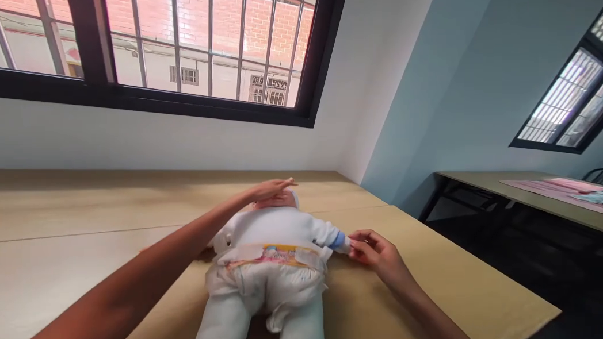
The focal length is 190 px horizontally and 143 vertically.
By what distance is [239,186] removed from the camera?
73.6cm

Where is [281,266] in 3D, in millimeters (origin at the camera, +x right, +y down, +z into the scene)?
(-26, 173, 270)

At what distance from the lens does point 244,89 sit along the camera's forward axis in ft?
16.608

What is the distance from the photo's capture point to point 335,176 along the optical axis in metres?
0.924

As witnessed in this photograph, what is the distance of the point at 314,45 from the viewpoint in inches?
26.36

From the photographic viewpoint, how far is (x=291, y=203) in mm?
467

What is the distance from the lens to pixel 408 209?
4.442ft

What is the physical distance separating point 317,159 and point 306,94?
395mm

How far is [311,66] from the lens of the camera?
0.714m

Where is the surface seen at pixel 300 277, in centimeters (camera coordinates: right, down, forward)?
(-0.1, 18.9, 26.7)

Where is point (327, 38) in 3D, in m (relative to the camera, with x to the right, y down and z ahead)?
(0.099, -0.668, 0.663)

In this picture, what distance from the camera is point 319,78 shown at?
2.440 ft

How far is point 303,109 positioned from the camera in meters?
0.791
